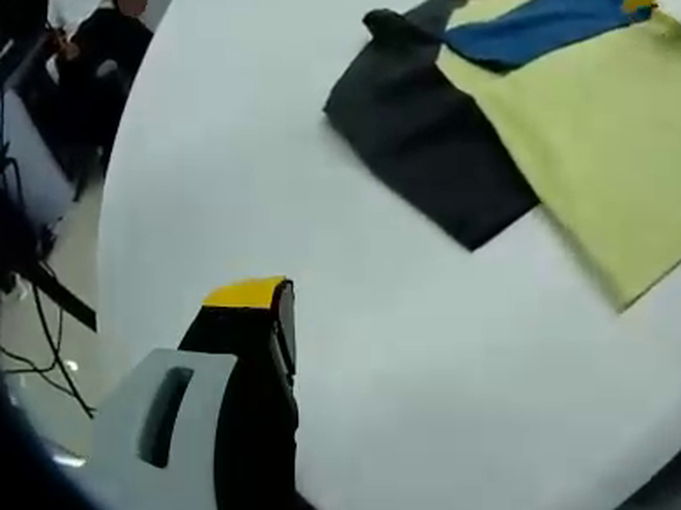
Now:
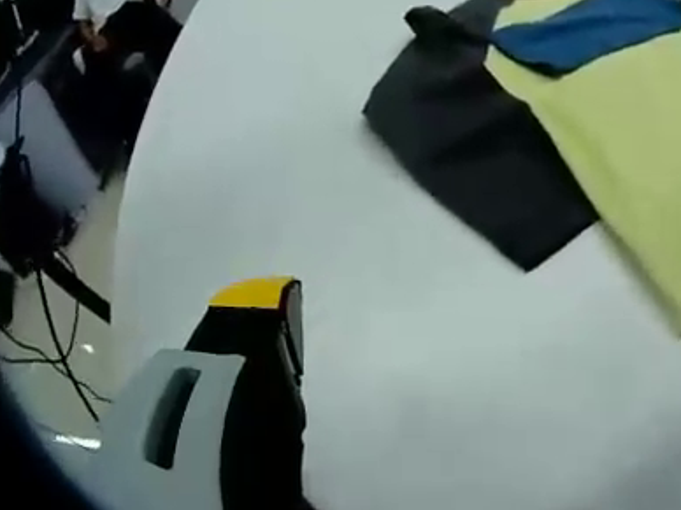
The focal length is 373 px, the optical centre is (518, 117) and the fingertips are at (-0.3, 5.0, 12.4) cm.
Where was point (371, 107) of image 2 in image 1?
[331, 105]
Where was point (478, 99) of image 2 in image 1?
[429, 95]
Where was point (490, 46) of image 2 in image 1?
[442, 45]
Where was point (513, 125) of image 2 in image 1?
[460, 118]
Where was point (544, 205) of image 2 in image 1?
[488, 192]
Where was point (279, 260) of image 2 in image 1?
[250, 259]
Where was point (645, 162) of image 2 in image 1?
[586, 149]
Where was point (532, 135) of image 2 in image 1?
[478, 127]
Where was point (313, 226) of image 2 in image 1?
[280, 223]
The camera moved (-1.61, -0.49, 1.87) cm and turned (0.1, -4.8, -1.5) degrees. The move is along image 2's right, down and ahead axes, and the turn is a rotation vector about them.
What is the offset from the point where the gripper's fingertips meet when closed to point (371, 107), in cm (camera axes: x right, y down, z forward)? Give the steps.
In image 1: (331, 105)
Lens distortion: too large to triangulate
Depth ~ 27.9 cm
Right of the camera ~ -11.7 cm
Down from the camera ~ -0.8 cm
Offset = (right, down, depth) - fingertips = (-11.7, -0.8, 27.9) - (-0.3, 5.0, 12.4) = (-11.4, -5.8, 15.5) cm
If I closed now, would that point be between the fingertips? no
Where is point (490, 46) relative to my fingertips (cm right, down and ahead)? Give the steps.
In image 1: (442, 45)
Lens distortion: too large to triangulate
Depth ~ 36.3 cm
Right of the camera = (x - centre x) * depth / focal length = (490 - 518) * 36.3 / 373 = -2.7 cm
Down from the camera = (y - centre y) * depth / focal length = (46 - 117) * 36.3 / 373 = -6.9 cm
Offset = (right, down, depth) - fingertips = (-2.7, -6.9, 36.3) - (-0.3, 5.0, 12.4) = (-2.4, -11.9, 23.9) cm
If I closed now, would that point be between the fingertips? no
